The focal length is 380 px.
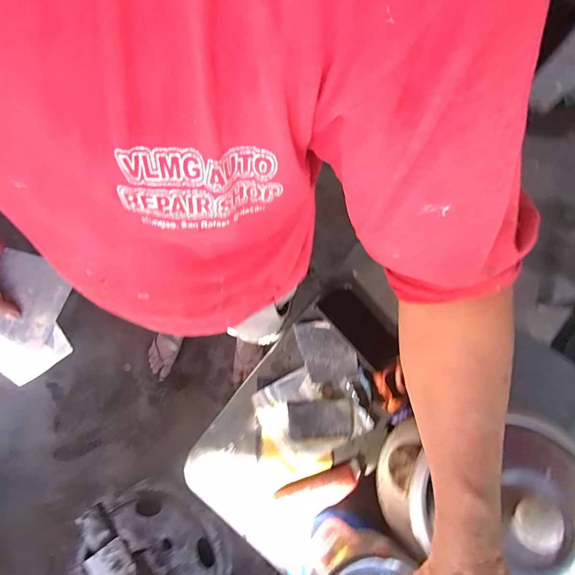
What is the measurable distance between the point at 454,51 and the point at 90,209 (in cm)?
23.4

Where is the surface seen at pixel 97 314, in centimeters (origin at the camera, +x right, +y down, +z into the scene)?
(-70.5, 10.3, 136.0)

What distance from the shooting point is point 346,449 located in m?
0.679

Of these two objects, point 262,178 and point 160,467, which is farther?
point 160,467

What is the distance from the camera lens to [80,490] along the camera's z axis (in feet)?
4.193

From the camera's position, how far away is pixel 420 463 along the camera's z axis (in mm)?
509

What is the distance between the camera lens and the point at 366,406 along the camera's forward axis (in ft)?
2.280

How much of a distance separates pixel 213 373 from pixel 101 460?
0.518m

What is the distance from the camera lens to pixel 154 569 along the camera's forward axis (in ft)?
3.461

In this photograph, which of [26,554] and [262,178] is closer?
[262,178]

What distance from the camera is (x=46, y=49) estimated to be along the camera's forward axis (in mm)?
161

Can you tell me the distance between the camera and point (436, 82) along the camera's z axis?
0.163m

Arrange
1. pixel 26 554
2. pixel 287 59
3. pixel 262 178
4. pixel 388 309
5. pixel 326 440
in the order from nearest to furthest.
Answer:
pixel 287 59 → pixel 262 178 → pixel 326 440 → pixel 388 309 → pixel 26 554

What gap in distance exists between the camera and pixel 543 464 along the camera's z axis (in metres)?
0.497

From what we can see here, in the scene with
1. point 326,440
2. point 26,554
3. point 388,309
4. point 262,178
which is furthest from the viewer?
point 26,554

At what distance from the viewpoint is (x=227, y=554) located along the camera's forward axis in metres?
1.145

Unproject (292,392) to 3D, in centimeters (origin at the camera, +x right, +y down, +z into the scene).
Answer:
(0.7, 19.0, 68.0)

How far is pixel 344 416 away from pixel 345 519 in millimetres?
162

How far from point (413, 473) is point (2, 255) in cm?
63.0

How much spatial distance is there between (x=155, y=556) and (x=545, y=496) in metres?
1.044

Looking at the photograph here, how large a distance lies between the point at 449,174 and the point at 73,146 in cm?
20.8

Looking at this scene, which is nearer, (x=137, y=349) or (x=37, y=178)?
(x=37, y=178)

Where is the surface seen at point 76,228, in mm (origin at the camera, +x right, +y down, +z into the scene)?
(-165, -46, 288)
